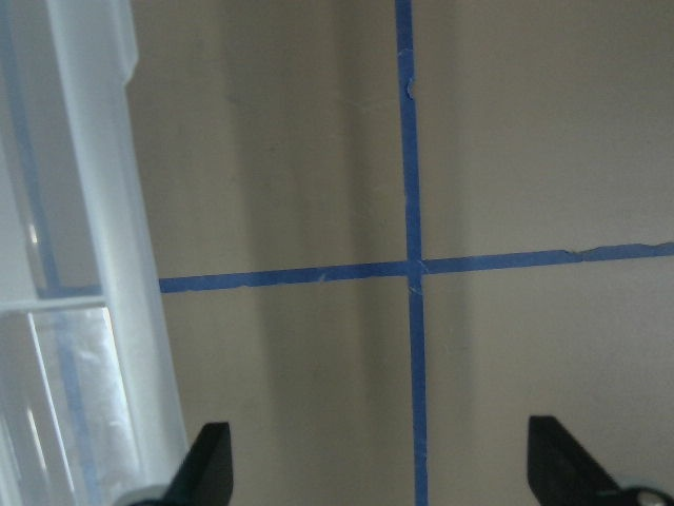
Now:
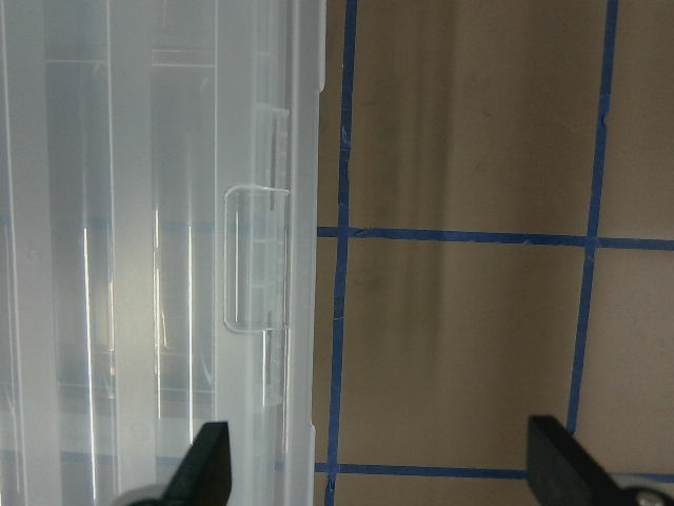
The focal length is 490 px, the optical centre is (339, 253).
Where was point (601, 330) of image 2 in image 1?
[445, 383]
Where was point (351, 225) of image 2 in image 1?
[62, 284]
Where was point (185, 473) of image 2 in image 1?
on the gripper
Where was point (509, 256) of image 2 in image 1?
[301, 301]
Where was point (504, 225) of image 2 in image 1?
[287, 258]
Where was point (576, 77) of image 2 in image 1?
[358, 28]
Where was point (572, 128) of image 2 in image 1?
[363, 106]
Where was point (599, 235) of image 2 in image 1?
[425, 257]
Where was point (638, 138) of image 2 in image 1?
[463, 111]
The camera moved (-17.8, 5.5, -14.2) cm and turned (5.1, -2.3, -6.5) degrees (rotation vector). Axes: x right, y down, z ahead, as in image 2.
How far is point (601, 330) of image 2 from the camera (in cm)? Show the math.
Same point in image 1: (445, 383)
Lens distortion: small
With the camera's turn undone = (445, 383) rotated by (-5.1, 2.3, 6.5) degrees = (451, 445)
Shift in x = 451 - 601 = -150 px
Pixels from centre = 451 - 339 = 112 px
Depth = (focal length × move right - pixels from centre × move ahead) / shift = (490 × (-17.8) - 112 × (-14.2)) / (-150) = (-8722 - (-1590.4)) / (-150) = -7131.6 / (-150) = 47.5 cm
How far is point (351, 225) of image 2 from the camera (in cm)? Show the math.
Same point in image 1: (62, 284)
Lens distortion: small
With the camera's turn undone = (62, 284) rotated by (-5.1, 2.3, 6.5) degrees = (81, 297)
Shift in x = 81 - 351 = -270 px
Pixels from centre = 81 - 339 = -258 px
Depth = (focal length × move right - pixels from centre × move ahead) / shift = (490 × (-17.8) - (-258) × (-14.2)) / (-270) = (-8722 - 3663.6) / (-270) = -12385.6 / (-270) = 45.9 cm
